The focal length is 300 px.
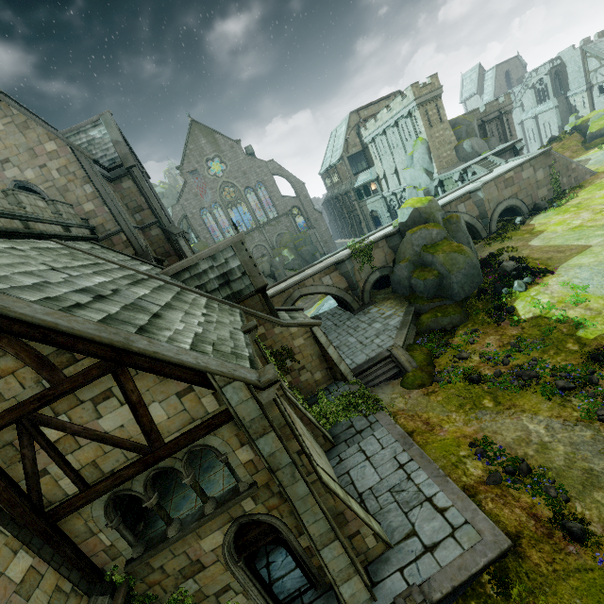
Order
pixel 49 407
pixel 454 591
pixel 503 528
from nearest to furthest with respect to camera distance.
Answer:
pixel 49 407 < pixel 454 591 < pixel 503 528

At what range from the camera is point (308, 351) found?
17.6m

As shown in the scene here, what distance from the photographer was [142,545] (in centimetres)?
736

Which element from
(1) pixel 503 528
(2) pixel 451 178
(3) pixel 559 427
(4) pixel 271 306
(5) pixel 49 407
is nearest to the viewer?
(5) pixel 49 407

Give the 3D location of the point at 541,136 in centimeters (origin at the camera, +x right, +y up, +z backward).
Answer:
(4964, 3436, -6266)

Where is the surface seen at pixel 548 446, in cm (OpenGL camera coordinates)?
(884, -519, -1081)

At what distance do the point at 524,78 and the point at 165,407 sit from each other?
313 ft

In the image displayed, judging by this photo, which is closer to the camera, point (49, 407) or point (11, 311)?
point (11, 311)

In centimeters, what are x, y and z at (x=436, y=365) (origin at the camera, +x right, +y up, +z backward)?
(777, -368, -1744)

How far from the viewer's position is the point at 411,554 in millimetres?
8719

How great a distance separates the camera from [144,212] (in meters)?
21.7

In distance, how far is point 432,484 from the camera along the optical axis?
33.6ft

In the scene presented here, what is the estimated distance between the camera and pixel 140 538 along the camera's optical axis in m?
8.33

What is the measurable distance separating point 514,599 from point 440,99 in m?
45.1

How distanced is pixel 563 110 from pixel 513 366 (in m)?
72.5

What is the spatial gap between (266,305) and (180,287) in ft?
15.7

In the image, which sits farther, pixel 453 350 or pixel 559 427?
pixel 453 350

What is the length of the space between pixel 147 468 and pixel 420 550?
7.91 m

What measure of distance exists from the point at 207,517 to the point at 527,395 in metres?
13.4

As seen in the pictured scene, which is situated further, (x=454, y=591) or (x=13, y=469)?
(x=454, y=591)

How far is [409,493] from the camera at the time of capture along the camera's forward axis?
10.3 metres

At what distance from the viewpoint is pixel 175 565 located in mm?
7648

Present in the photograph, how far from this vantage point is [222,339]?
9805 mm
